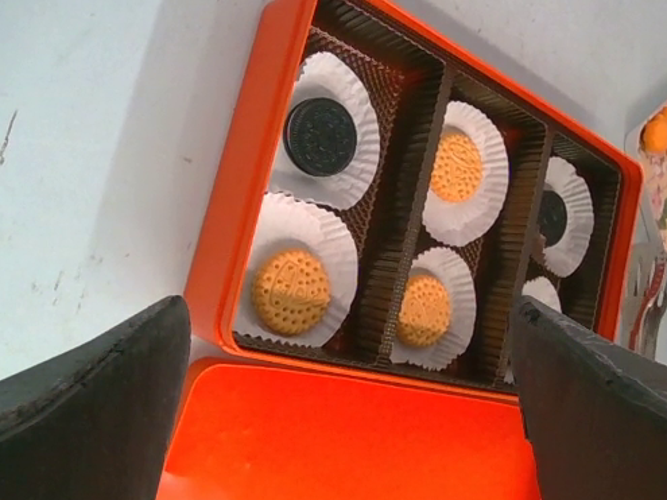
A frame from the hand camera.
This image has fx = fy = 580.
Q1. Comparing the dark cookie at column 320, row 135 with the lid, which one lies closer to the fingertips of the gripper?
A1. The dark cookie.

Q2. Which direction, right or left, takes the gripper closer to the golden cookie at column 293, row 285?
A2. Left.

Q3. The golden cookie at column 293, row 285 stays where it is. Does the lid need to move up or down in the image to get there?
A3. Up.

